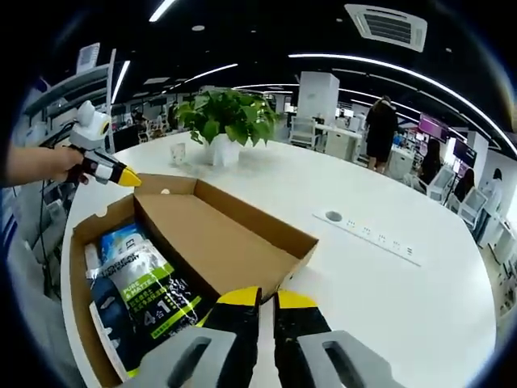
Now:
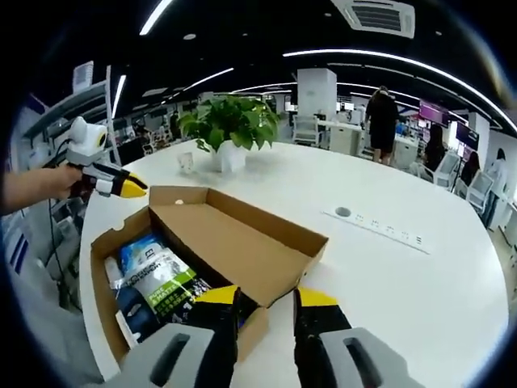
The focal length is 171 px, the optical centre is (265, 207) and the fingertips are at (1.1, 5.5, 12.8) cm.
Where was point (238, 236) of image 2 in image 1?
[223, 232]
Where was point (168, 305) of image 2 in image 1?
[142, 301]
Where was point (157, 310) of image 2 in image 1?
[130, 305]
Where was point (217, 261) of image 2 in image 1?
[197, 257]
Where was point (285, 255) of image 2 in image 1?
[272, 254]
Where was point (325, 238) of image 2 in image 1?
[315, 240]
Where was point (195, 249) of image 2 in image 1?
[174, 243]
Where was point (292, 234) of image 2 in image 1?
[281, 233]
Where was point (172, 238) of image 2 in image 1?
[153, 230]
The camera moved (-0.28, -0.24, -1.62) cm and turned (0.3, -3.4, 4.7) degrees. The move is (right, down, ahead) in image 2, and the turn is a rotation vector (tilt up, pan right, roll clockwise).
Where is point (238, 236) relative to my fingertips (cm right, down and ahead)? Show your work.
Match in image 1: (223, 232)
Lens distortion: small
With the camera's turn undone = (223, 232) rotated by (-0.3, 3.4, -4.7) degrees = (236, 236)
Shift in x = 236 - 238 = -2 px, too small to triangulate
Depth: about 27.2 cm
Right of the camera = (x - centre x) * depth / focal length = (238 - 265) * 27.2 / 171 = -4.3 cm
Down from the camera = (y - centre y) * depth / focal length = (236 - 207) * 27.2 / 171 = 4.6 cm
Offset = (right, down, depth) - fingertips = (-4.3, 4.6, 27.2) - (1.1, 5.5, 12.8) = (-5.4, -0.9, 14.4) cm
Would closing now pinch that exact spot? no
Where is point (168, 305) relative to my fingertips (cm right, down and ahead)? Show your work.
Match in image 1: (142, 301)
Lens distortion: too large to triangulate
Depth: about 14.4 cm
Right of the camera: about -10.8 cm
Down from the camera: about 10.7 cm
Offset = (right, down, depth) - fingertips = (-10.8, 10.7, 14.4) - (1.1, 5.5, 12.8) = (-11.9, 5.2, 1.6) cm
Would closing now pinch that exact spot? no
